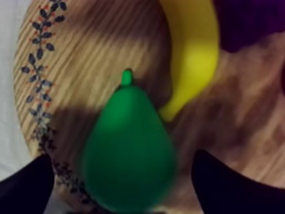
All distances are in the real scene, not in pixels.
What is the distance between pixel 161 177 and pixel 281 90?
0.417ft

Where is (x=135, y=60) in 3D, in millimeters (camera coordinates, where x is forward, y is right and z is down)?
(156, -5, -34)

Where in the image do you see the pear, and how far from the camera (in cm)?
[128,151], 12.0 cm

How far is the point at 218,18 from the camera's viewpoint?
135 mm

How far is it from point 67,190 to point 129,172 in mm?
76

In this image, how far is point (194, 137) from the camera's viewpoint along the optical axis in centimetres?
16.7

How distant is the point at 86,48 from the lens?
152mm

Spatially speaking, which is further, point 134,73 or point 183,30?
point 134,73

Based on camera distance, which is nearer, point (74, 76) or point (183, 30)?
point (183, 30)

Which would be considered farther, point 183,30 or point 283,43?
point 283,43

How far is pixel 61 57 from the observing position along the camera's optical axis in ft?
0.493

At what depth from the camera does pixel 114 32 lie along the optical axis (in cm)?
15.2

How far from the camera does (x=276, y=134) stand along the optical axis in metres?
0.167

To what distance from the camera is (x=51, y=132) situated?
15.7 cm

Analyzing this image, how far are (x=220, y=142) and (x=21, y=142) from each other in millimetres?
165

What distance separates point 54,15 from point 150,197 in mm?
141

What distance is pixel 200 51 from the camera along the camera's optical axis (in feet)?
0.424

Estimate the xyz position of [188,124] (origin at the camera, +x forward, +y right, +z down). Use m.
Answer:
(0.165, 0.035, 0.014)
